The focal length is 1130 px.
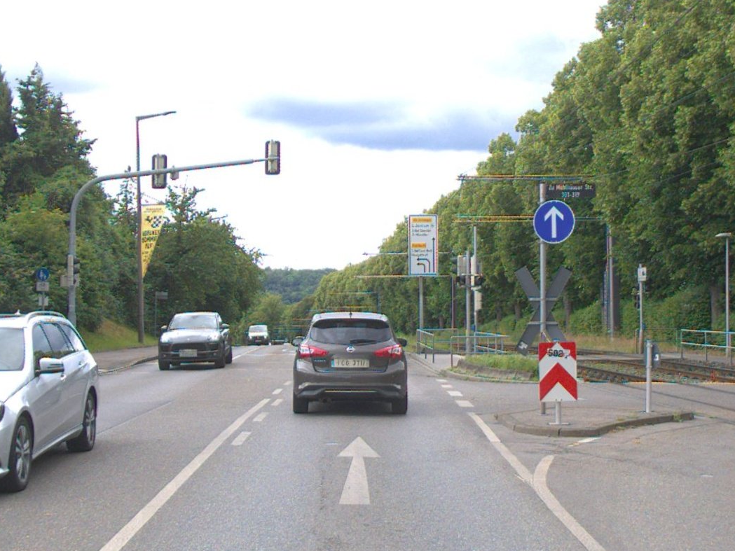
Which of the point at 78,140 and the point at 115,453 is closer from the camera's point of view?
the point at 115,453

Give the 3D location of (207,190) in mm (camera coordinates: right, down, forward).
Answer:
(-10172, -5140, 71818)

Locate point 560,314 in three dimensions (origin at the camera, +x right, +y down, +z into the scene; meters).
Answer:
(11.78, 2.27, 68.95)

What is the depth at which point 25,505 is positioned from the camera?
357 inches

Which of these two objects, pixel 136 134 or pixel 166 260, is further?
pixel 166 260

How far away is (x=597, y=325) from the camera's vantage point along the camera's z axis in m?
60.3

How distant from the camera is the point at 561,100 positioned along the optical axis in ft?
189

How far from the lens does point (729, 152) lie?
123 ft

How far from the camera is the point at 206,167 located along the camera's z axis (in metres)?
33.1

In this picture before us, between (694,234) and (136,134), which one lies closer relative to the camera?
(694,234)

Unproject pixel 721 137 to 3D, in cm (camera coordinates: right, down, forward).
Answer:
(1257, -467, 4029)

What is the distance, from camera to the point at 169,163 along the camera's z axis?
33558mm

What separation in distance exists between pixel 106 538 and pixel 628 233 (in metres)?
44.3

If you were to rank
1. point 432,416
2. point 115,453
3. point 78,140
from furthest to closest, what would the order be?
point 78,140 > point 432,416 > point 115,453

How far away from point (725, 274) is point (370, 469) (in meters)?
33.6

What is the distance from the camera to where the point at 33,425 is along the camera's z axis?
33.2 feet

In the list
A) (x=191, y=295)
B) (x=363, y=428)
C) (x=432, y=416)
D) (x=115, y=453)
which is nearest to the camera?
(x=115, y=453)

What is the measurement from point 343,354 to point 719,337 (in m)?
28.6

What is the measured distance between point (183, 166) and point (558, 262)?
37743mm

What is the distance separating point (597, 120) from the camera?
52625 mm

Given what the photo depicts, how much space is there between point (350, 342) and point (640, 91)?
30548 millimetres

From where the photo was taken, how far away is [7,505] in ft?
29.7

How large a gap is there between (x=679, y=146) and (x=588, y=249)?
55.4ft
